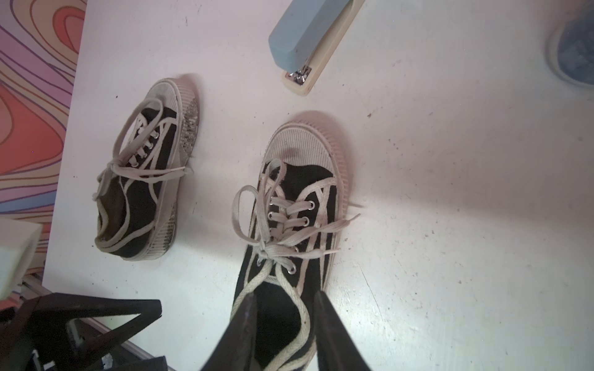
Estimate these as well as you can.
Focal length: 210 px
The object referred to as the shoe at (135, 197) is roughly 234 mm long.
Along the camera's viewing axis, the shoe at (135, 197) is 257 mm out.
